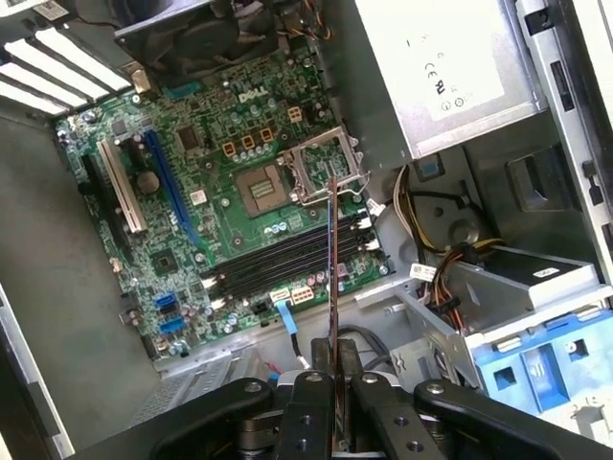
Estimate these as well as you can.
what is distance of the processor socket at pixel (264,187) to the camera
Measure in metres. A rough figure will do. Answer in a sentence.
From where the picture was taken, the processor socket at pixel (264,187) is about 0.35 m away.

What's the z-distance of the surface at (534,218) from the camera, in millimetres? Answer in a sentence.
The z-distance from the camera to the surface at (534,218) is 273 mm.

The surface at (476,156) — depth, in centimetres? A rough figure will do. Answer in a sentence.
The surface at (476,156) lies at roughly 34 cm from the camera.

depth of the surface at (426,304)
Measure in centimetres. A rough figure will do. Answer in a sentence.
The surface at (426,304) lies at roughly 34 cm from the camera.

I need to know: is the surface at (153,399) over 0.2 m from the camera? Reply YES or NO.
YES

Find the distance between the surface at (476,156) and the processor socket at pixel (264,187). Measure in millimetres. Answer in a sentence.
Taking depth into account, the surface at (476,156) and the processor socket at pixel (264,187) are 195 mm apart.

